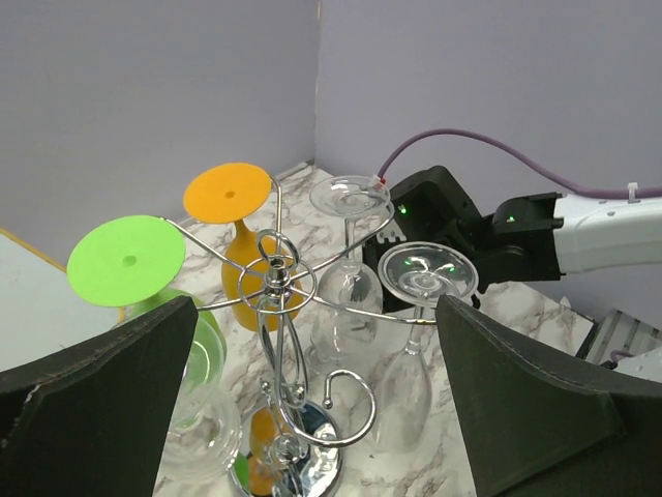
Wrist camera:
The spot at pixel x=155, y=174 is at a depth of 75.0 centimetres.
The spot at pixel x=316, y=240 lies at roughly 82.2 centimetres from the camera.
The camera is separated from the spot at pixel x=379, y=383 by 59.5 centimetres.
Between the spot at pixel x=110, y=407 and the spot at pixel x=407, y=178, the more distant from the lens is the spot at pixel x=407, y=178.
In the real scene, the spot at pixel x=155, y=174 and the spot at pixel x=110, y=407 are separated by 73.8 centimetres, point to point.
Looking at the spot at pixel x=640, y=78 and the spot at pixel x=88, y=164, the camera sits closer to the spot at pixel x=640, y=78.
